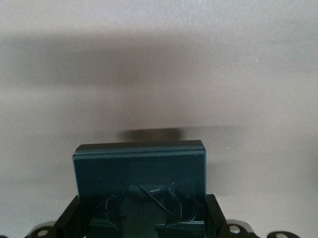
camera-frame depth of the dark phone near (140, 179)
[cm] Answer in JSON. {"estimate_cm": 12.7}
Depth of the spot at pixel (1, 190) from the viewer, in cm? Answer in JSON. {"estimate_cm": 17.8}
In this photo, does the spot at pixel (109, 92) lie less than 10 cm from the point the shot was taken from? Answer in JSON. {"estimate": false}
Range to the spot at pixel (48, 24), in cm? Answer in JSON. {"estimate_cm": 13.5}
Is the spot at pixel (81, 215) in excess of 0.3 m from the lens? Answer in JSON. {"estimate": false}
